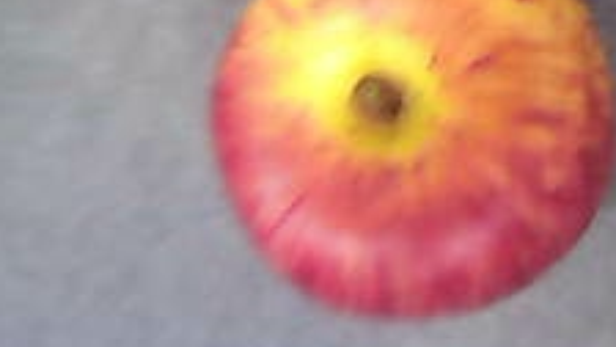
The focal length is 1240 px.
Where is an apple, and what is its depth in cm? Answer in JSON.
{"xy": [411, 92], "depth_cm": 20.7}
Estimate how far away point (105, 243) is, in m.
0.278
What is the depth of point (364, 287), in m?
0.206
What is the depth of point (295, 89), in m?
0.211
